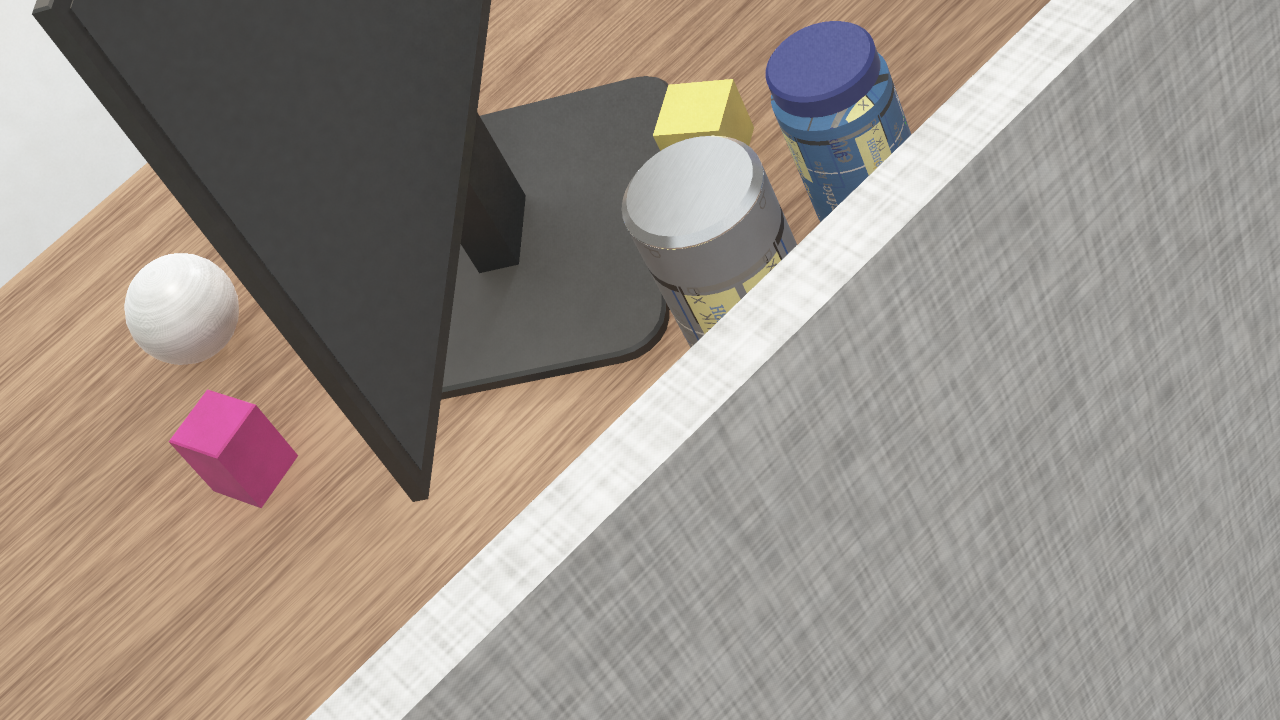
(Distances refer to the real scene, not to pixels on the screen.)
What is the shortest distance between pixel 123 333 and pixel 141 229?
0.092 meters

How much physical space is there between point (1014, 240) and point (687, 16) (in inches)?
28.31

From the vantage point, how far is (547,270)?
1.088 metres

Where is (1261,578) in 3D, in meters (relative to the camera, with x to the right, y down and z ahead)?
(0.230, 0.081, 0.708)

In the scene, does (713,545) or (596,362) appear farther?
(596,362)

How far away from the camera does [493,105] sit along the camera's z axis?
1.213 metres

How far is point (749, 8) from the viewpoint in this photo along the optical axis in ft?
3.885

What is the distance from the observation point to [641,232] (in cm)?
93.6

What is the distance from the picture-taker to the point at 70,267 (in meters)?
1.264

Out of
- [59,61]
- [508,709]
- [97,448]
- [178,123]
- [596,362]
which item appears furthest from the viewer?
[59,61]

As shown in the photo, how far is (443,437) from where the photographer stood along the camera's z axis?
1051 mm

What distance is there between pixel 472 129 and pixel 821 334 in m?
0.597

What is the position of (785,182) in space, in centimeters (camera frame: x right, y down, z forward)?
(8.2, -10.0, 108.0)

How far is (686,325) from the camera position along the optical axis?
3.229ft

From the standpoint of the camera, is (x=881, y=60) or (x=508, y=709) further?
(x=881, y=60)

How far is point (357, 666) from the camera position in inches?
38.31

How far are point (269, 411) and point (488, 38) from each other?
305mm
